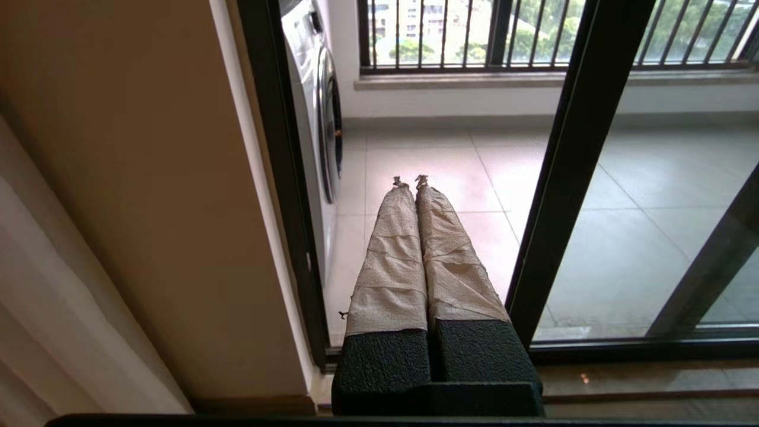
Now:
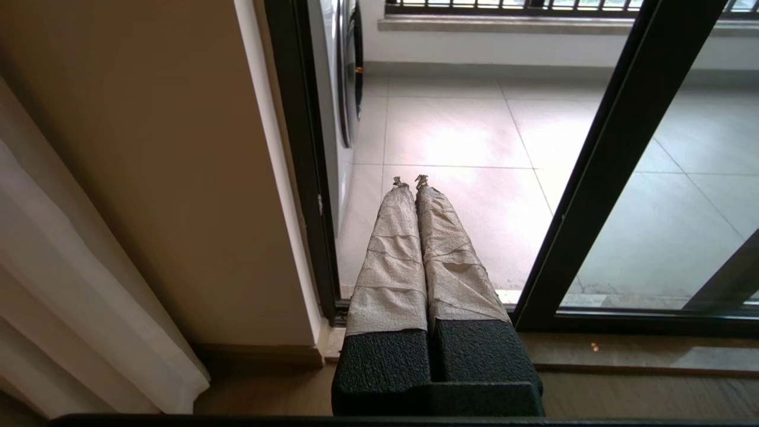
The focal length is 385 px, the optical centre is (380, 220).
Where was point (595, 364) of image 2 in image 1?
[570, 394]
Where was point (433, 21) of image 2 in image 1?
[404, 80]
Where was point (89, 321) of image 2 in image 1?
[100, 383]
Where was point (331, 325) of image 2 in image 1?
[322, 373]
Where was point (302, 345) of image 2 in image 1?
[296, 394]
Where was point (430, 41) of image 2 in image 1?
[402, 98]
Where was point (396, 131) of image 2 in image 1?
[376, 182]
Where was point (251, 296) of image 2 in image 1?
[247, 349]
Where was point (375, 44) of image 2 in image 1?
[352, 102]
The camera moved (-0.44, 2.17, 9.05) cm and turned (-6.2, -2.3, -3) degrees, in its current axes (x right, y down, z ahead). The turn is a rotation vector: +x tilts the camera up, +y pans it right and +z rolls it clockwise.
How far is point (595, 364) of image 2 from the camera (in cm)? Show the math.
Same point in image 1: (570, 394)
Lens distortion: small
Without the rotation = (570, 394) rotated by (6.2, 2.3, 3) degrees = (573, 359)
Parallax in x = 573 - 595 = -22 px
Pixels from centre = 573 - 380 = 193 px
Depth = (focal length × move right - pixels from centre × move ahead) / parallax = (385 × (-0.44) - 193 × 9.05) / (-22) = (-169.4 - 1746.65) / (-22) = -1916.05 / (-22) = 87.1 cm
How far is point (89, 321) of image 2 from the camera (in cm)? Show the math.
Same point in image 1: (100, 383)
Lens distortion: small
Without the rotation = (100, 383) rotated by (6.2, 2.3, 3) degrees = (126, 319)
Parallax in x = 126 - 89 = 37 px
Pixels from centre = 126 - 380 = -254 px
Depth = (focal length × move right - pixels from centre × move ahead) / parallax = (385 × (-0.44) - (-254) × 9.05) / 37 = (-169.4 - (-2298.7)) / 37 = 2129.3 / 37 = 57.5 cm
